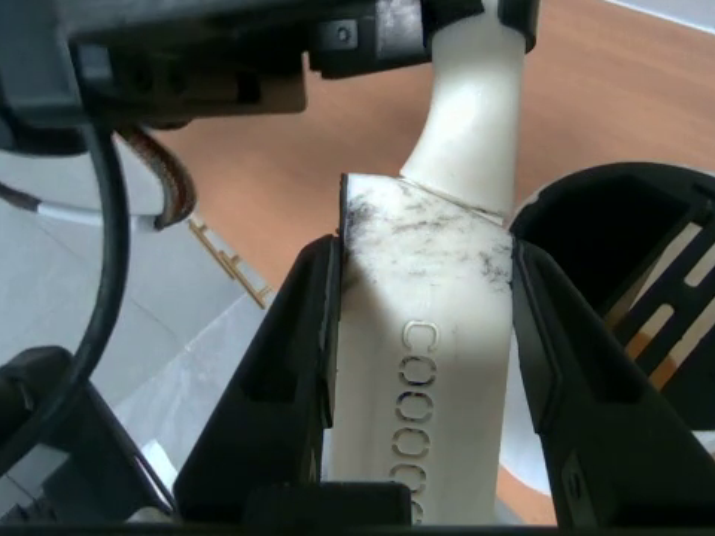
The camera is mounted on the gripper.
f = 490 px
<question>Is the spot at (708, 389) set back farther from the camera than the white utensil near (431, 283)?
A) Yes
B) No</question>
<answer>A</answer>
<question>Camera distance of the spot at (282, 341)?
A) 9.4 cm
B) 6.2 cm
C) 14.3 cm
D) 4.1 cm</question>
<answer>A</answer>
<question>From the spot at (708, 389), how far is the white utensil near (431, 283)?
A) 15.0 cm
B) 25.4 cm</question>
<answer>A</answer>
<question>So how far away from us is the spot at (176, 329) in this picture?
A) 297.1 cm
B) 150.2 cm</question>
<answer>B</answer>
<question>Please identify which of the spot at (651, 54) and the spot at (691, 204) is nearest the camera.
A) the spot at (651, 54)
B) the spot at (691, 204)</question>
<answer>B</answer>
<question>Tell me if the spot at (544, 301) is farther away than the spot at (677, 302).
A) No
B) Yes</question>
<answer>A</answer>
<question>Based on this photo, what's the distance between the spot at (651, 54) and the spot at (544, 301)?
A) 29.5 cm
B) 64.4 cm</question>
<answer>B</answer>
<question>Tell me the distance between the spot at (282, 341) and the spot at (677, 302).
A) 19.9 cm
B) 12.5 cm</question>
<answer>A</answer>
